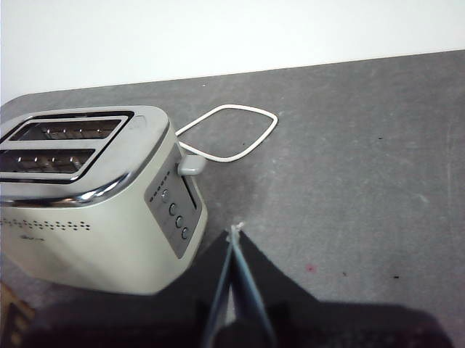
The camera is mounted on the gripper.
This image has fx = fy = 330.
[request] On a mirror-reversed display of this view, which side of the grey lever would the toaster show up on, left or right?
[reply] Right.
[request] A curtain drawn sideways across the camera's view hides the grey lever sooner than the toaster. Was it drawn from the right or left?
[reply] Right.
